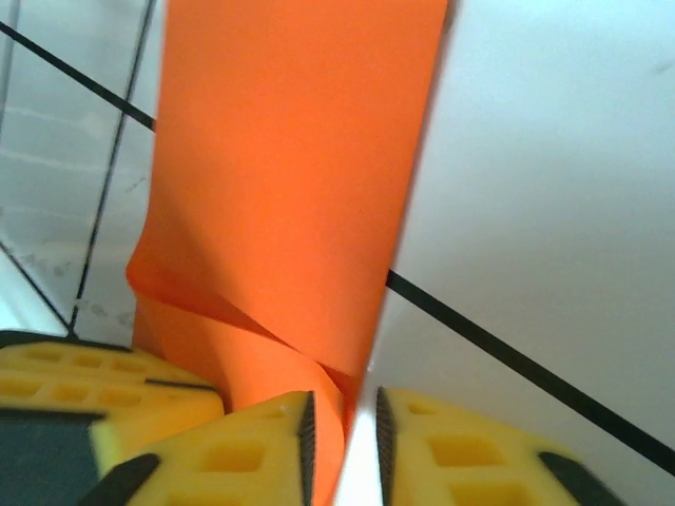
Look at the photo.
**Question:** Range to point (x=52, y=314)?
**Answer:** 0.189 metres

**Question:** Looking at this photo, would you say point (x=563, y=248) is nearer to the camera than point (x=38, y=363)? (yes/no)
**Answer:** Yes

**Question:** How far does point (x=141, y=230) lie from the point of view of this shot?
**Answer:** 0.149 metres

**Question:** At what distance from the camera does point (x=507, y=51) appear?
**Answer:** 0.082 metres

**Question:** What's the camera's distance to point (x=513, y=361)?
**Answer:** 0.085 metres

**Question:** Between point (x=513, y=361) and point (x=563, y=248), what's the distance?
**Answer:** 0.025 metres

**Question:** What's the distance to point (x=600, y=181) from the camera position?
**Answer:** 0.075 metres

